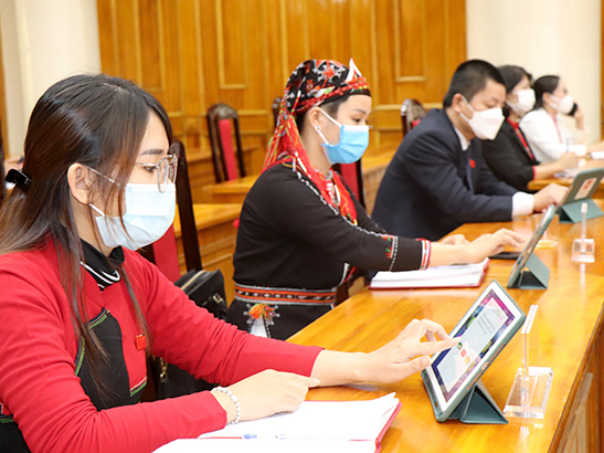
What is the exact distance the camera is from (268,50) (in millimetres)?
7012

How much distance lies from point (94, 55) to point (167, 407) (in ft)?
21.8

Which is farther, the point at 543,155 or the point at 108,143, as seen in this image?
the point at 543,155

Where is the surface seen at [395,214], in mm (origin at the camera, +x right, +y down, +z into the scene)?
(364, -45, 3070)

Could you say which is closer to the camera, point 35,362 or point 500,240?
point 35,362

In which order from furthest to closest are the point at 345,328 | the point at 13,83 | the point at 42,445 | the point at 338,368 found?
the point at 13,83 > the point at 345,328 > the point at 338,368 > the point at 42,445

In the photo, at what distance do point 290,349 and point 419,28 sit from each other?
542 cm

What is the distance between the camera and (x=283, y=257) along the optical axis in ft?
6.84

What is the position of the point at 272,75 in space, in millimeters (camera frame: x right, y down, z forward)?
(-266, -1344, 7067)

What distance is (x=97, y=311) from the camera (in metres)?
1.19

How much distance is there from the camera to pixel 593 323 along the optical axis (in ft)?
5.41

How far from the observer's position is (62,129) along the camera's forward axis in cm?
115

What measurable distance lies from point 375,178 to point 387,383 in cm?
357

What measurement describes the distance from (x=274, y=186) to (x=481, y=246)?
0.56 metres

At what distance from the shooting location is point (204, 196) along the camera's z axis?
581 cm

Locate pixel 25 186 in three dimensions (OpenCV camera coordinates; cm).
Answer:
(-41, -6, 119)

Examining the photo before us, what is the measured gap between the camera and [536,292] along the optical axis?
1917mm

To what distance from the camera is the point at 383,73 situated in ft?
21.6

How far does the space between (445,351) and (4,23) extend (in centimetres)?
712

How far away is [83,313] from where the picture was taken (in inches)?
45.1

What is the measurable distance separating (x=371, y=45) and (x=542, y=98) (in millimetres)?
2110

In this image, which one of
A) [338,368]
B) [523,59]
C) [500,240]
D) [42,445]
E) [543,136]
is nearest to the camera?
[42,445]
